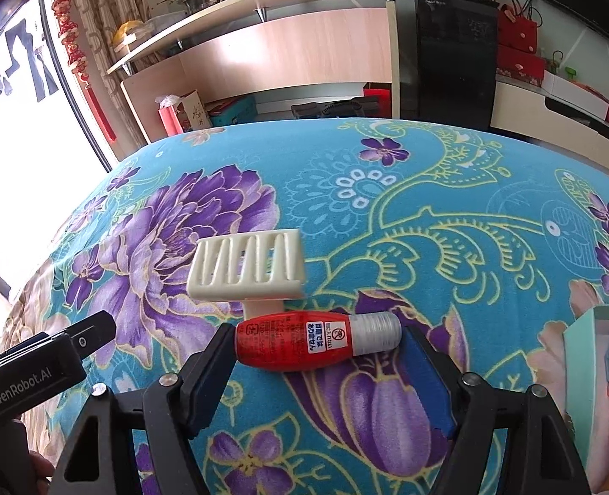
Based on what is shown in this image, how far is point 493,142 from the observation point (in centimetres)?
19.7

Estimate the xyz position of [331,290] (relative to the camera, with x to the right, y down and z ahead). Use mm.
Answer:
(15, 24, 140)

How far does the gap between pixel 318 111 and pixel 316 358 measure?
1.139 m

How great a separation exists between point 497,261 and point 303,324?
4.82 inches

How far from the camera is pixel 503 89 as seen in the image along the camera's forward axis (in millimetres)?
684

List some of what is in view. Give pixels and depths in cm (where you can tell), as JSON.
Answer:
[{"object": "teal box", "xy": [589, 349]}, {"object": "black cabinet", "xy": [454, 45]}, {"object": "small red bottle", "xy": [314, 339], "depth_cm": 10.5}, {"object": "white slotted plastic rack", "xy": [248, 265], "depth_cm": 10.5}, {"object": "floral cloth", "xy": [403, 231], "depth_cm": 15.5}]

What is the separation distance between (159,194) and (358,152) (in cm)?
21.1

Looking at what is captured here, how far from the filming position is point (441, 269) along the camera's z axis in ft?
0.439

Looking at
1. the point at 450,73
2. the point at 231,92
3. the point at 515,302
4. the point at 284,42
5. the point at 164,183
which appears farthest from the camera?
the point at 231,92

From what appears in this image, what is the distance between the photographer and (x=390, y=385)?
4.06 inches

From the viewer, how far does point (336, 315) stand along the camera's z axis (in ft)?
0.368

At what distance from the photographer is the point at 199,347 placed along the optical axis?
5.13 inches

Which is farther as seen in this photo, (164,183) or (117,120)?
(117,120)

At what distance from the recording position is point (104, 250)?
0.205 metres

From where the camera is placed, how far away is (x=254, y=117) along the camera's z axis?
59.14 inches

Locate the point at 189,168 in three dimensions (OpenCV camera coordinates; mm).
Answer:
(-134, -93, 272)

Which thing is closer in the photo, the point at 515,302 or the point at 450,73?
the point at 515,302

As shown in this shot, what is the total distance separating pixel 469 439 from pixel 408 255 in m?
0.113
